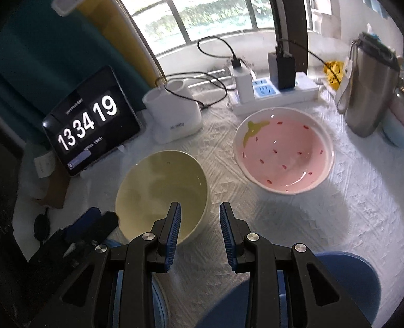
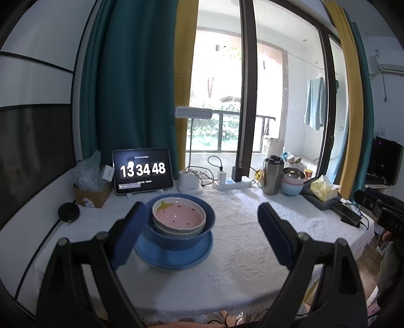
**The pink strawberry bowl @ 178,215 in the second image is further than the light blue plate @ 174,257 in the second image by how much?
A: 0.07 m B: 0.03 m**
A

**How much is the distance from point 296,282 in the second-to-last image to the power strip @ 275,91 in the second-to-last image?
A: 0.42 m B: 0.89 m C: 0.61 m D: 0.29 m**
D

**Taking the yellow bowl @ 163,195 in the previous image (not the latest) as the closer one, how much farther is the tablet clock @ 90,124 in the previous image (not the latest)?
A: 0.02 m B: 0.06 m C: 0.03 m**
B

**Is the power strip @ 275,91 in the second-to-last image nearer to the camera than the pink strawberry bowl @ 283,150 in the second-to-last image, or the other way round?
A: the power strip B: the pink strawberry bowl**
B

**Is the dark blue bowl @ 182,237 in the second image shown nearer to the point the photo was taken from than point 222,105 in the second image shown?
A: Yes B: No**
A

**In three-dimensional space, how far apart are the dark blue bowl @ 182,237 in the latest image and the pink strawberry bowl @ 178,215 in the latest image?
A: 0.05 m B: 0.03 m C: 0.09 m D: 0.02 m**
C

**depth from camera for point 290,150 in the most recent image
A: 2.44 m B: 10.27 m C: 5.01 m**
A

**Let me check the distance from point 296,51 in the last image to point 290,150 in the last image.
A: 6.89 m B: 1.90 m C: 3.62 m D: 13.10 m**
B

